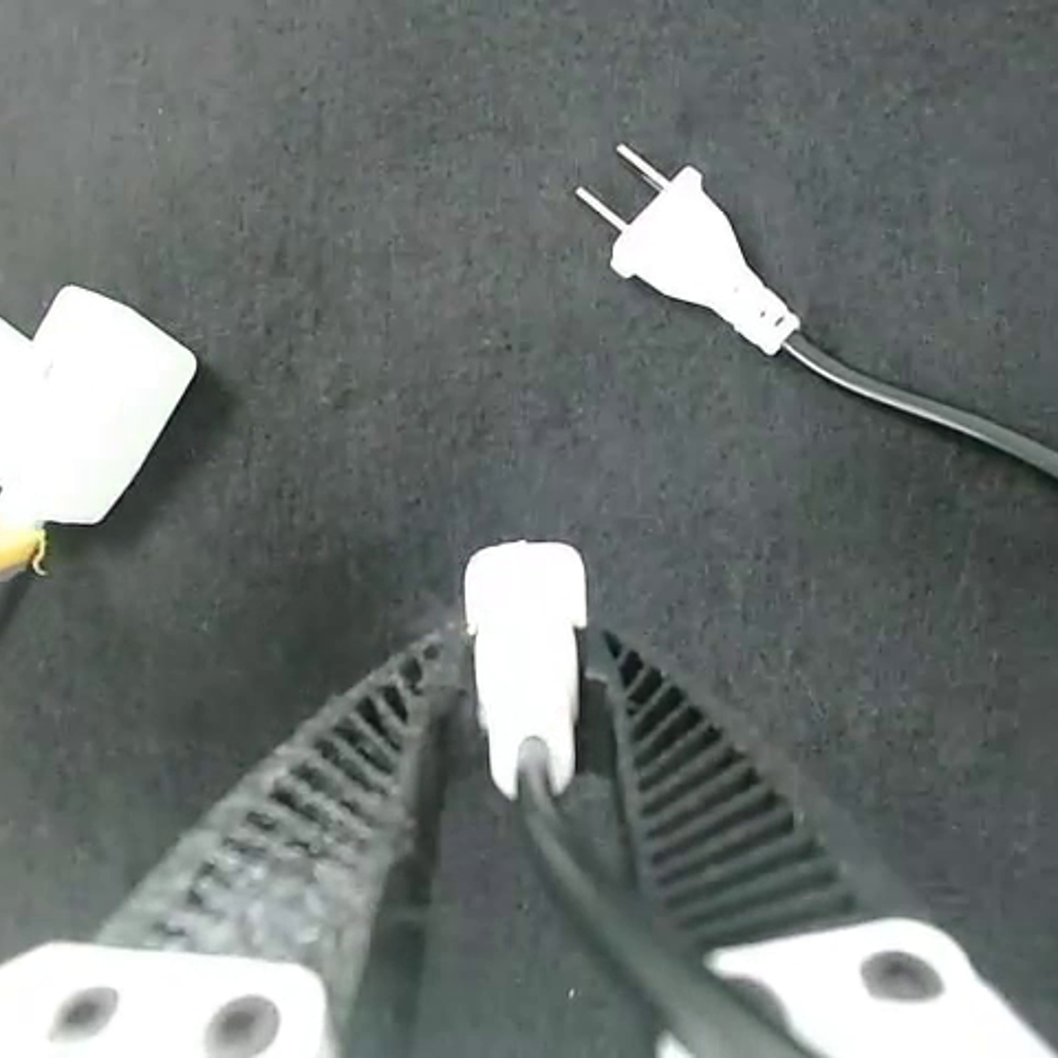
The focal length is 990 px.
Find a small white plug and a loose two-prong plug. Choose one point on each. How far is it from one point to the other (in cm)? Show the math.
Small white plug: pixel (527, 649), depth ≈ 12.4 cm
Loose two-prong plug: pixel (691, 252), depth ≈ 20.6 cm
Offset across the image ≈ 7.7 cm
Depth offset = 20.6 - 12.4 = 8.2 cm
Straight-line distance = √(offset across the image² + depth offset²) = √(7.7² + 8.2²) = 11.2 cm
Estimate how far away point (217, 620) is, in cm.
22.4
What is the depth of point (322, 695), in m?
0.216
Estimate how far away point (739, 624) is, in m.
0.199
